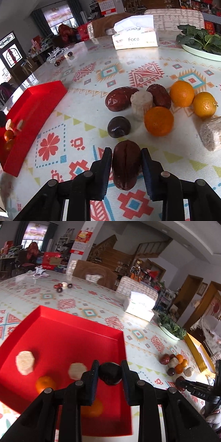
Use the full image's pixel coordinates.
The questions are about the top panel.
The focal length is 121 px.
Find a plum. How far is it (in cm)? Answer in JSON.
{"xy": [118, 126], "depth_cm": 13.9}
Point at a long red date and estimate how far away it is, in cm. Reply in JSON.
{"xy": [125, 164], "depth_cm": 10.2}
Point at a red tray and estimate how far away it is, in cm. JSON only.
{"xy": [34, 102], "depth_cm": 29.6}
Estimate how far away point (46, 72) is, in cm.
47.7
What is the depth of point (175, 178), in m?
0.07
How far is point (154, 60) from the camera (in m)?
0.26
